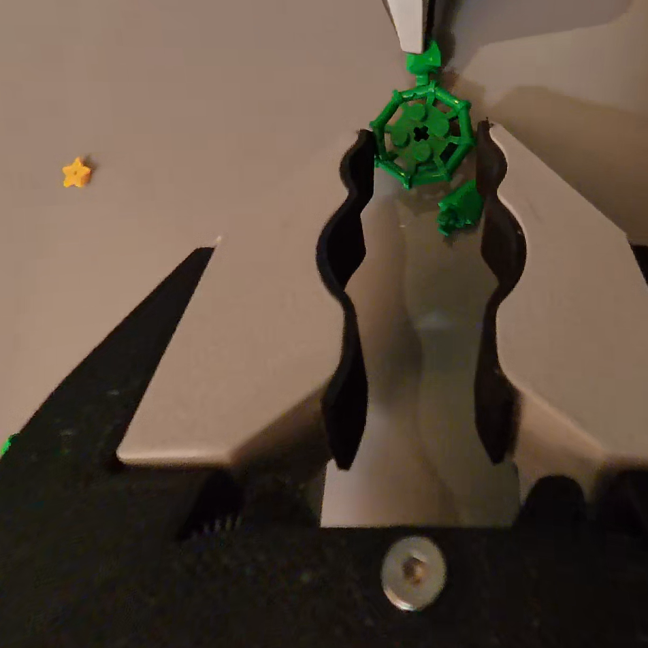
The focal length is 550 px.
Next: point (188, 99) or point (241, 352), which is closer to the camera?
point (241, 352)
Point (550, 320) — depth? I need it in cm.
approximately 7.9 cm
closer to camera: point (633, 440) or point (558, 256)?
point (633, 440)
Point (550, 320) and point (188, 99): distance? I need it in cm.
approximately 14.6 cm
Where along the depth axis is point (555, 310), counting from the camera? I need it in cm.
approximately 8.0 cm
